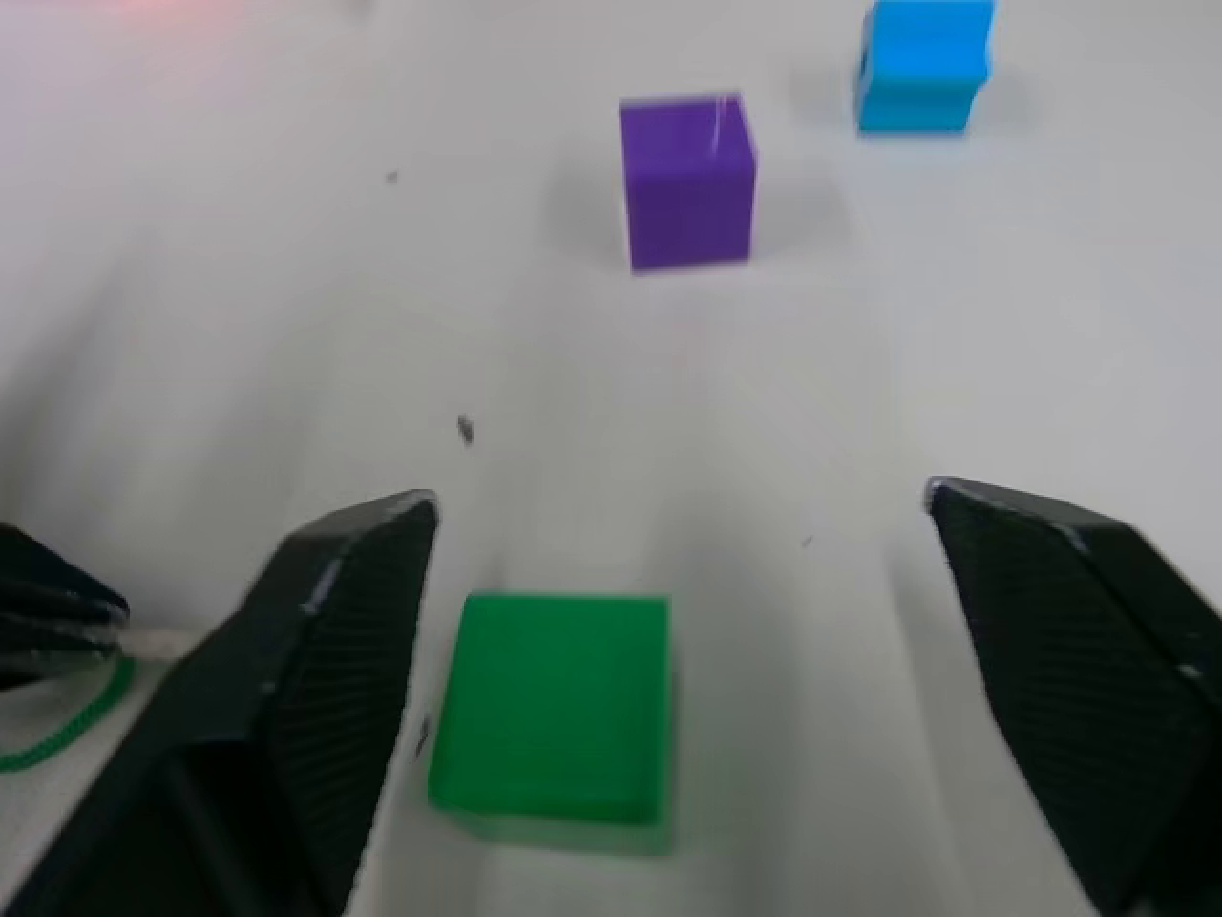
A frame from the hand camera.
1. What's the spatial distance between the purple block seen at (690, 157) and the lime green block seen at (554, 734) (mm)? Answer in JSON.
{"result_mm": 123}
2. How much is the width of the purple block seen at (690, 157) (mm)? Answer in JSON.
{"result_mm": 27}
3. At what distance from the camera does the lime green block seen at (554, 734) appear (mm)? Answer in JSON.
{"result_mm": 96}
